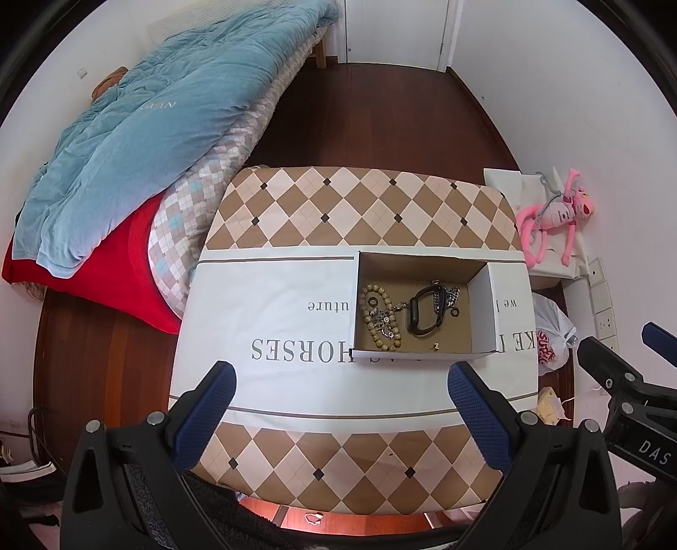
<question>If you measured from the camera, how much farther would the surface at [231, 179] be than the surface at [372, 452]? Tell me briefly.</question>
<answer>0.232 meters farther.</answer>
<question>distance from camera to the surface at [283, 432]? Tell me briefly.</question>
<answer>That's 0.302 meters.</answer>
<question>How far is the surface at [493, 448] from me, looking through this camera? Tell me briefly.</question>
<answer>0.064 meters.</answer>
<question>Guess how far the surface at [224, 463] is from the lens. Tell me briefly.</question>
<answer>About 0.281 meters.</answer>
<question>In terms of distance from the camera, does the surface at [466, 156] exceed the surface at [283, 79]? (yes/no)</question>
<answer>Yes</answer>
